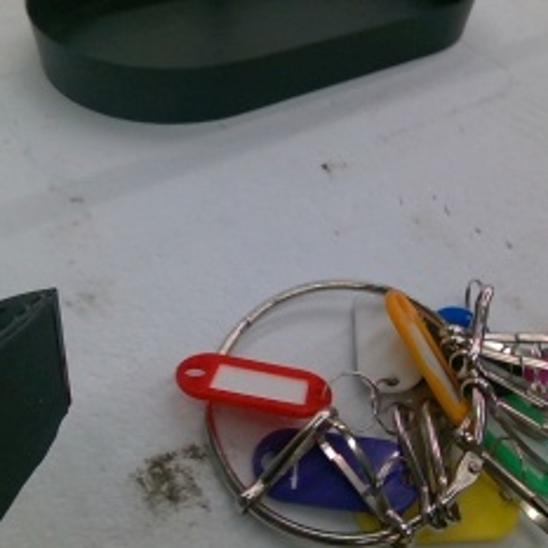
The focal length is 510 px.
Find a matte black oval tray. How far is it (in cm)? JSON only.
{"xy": [191, 71], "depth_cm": 23.8}
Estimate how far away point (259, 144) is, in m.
0.251
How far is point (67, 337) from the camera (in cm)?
17.5
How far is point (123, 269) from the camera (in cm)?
19.6
